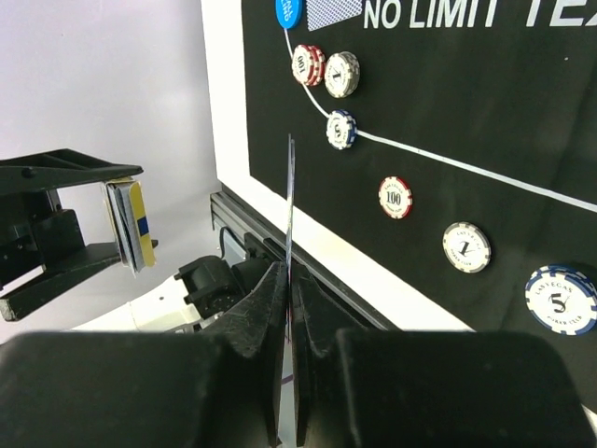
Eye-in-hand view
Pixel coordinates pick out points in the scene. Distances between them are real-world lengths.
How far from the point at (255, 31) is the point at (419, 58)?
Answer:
291 mm
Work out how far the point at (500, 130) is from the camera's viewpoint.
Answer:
246 mm
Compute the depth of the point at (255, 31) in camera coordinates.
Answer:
497 mm
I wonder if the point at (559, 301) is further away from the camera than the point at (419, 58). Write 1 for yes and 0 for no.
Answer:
0
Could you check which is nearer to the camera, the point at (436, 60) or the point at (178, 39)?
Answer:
the point at (436, 60)
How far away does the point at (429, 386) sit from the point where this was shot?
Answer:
31 mm
